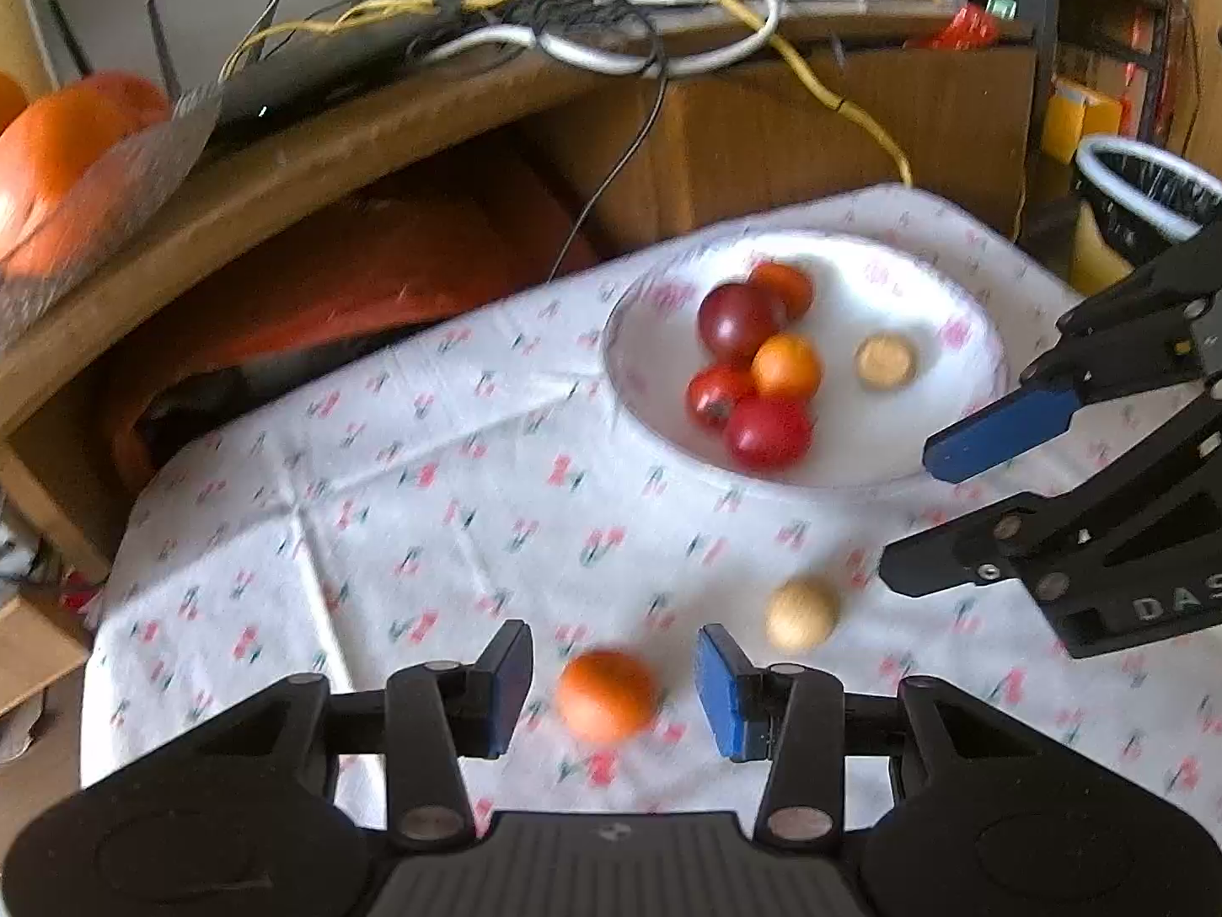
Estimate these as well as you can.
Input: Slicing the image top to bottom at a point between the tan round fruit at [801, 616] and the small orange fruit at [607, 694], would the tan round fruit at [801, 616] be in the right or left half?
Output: right
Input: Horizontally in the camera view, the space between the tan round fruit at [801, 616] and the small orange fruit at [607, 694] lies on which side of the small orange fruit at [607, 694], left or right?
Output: right
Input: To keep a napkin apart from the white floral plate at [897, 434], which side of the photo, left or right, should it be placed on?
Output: left
